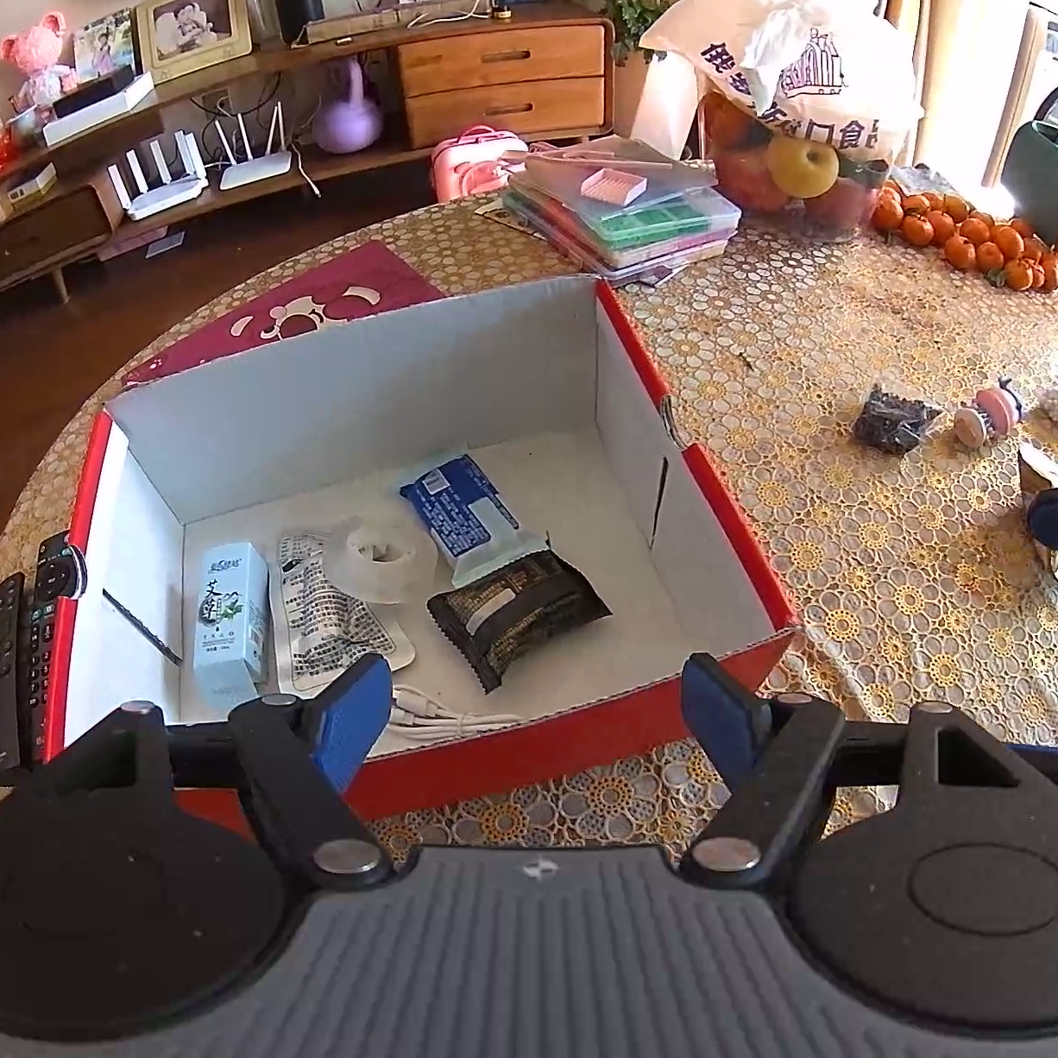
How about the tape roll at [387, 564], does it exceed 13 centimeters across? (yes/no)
No.
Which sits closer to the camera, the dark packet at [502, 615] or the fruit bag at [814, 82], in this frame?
The dark packet is closest.
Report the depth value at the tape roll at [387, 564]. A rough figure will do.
Maybe 31 centimeters.
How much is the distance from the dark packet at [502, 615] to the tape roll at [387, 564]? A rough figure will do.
~7 centimeters
